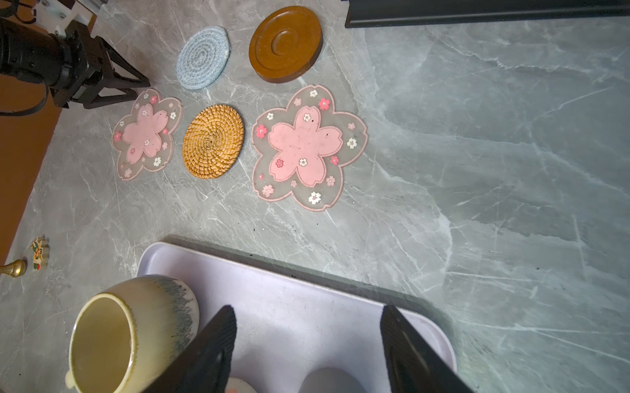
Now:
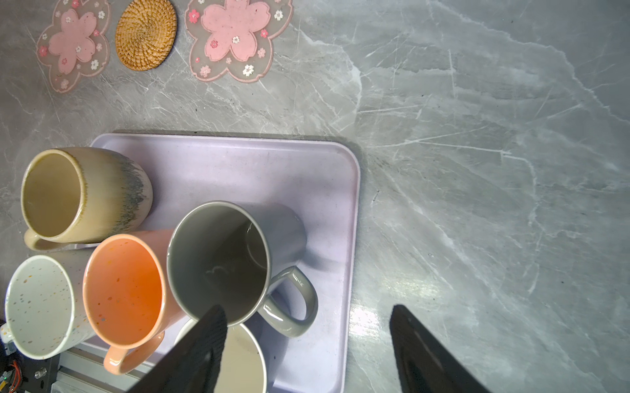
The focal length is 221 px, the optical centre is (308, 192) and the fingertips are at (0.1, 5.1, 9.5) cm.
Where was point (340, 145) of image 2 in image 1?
[429, 321]
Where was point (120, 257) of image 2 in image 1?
out of view
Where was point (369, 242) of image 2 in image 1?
out of view
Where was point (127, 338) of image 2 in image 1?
out of view
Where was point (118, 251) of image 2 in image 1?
out of view
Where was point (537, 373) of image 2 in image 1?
out of view
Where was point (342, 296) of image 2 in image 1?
out of view
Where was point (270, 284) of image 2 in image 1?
out of view
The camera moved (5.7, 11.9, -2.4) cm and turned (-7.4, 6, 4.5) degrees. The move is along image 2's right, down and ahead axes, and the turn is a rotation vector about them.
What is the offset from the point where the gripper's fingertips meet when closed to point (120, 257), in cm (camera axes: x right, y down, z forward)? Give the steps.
Match in image 1: out of view, so can't triangulate
Estimated depth: about 21.8 cm
Right of the camera: about -18.6 cm
Down from the camera: about 6.1 cm
Offset = (right, down, depth) - fingertips = (-18.6, 6.1, 21.8) - (0.1, 5.1, 9.5) = (-18.7, 1.0, 12.3) cm
Between the fingers? no
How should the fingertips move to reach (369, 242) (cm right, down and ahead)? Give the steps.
Match in image 1: out of view, so can't triangulate
Estimated depth: about 24.2 cm
Right of the camera: about 6.8 cm
Down from the camera: about 5.2 cm
Offset = (right, down, depth) - fingertips = (6.8, 5.2, 24.2) - (0.1, 5.1, 9.5) = (6.7, 0.1, 14.7) cm
Between the fingers? no
